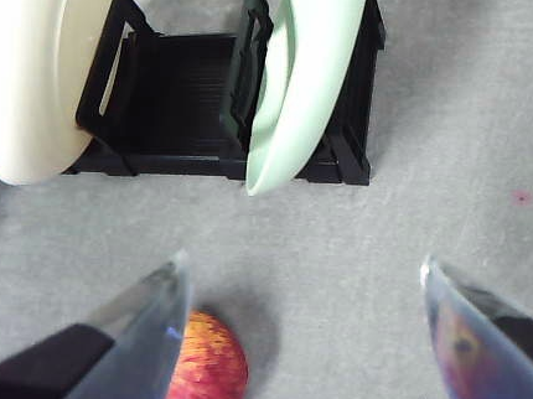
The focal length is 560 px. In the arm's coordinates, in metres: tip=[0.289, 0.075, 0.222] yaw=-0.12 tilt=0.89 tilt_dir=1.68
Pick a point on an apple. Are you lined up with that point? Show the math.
Apple: at (198, 379)
Spot straight below the gripper: (402, 381)
Error right in the picture ≈ -0.096 m
Error up in the picture ≈ -0.005 m
Picture right, in the arm's axes = (cos(yaw), sin(yaw)) = (cos(-0.12), sin(-0.12)) = (0.993, -0.120)
Picture up, in the arm's axes = (-sin(yaw), cos(yaw)) = (0.120, 0.993)
Move = error right × picture right + error up × picture up = -0.096 × (0.993, -0.120) + (-0.005) × (0.120, 0.993) = (-0.096, 0.007) m
Target = tip + move = (0.289, 0.075) + (-0.096, 0.007) = (0.193, 0.082) m
Length of the move = √((-0.096)² + 0.007²) = 0.096 m
Lined up (within 0.02 m)? 0.096 ≥ 0.02, so no
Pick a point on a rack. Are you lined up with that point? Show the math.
Rack: at (170, 105)
Spot straight below the gripper: (402, 381)
Error right in the picture ≈ -0.163 m
Error up in the picture ≈ 0.200 m
Picture right, in the arm's axes = (cos(yaw), sin(yaw)) = (cos(-0.12), sin(-0.12)) = (0.993, -0.120)
Picture up, in the arm's axes = (-sin(yaw), cos(yaw)) = (0.120, 0.993)
Move = error right × picture right + error up × picture up = -0.163 × (0.993, -0.120) + 0.200 × (0.120, 0.993) = (-0.138, 0.218) m
Target = tip + move = (0.289, 0.075) + (-0.138, 0.218) = (0.151, 0.293) m
Length of the move = √((-0.138)² + 0.218²) = 0.258 m
Lined up (within 0.02 m)? 0.258 ≥ 0.02, so no
